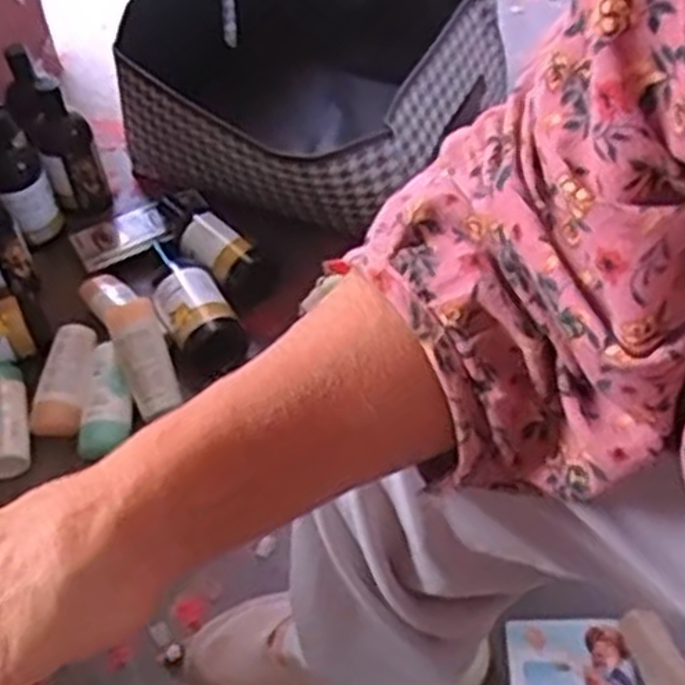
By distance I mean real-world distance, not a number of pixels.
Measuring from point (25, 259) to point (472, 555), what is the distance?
2.388ft

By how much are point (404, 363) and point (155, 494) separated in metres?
0.100

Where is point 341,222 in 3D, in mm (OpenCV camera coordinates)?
(-2, -136, 1059)

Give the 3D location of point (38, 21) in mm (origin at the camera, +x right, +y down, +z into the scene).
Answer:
(-419, -441, 1273)

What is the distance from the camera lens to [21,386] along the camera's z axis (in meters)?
0.960

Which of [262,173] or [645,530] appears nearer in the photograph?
[645,530]

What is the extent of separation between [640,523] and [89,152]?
0.869m

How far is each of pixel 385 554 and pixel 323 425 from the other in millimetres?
167

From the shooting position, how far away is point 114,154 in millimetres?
1211

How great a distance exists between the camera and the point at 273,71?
49.29 inches

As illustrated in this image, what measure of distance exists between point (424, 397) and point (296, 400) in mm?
52

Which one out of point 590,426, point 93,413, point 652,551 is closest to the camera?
point 590,426

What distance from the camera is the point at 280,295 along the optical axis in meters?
1.059

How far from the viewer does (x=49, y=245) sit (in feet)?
3.581

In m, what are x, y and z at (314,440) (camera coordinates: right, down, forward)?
(-0.010, 0.034, 0.329)

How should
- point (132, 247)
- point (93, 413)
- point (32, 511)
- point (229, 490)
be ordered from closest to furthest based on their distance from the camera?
1. point (32, 511)
2. point (229, 490)
3. point (93, 413)
4. point (132, 247)

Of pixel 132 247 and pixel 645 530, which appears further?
pixel 132 247

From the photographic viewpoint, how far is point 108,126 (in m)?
1.314

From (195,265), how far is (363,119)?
37.2 centimetres

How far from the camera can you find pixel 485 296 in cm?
33.8

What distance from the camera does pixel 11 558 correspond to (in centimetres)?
27.5

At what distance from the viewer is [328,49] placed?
124.9 cm
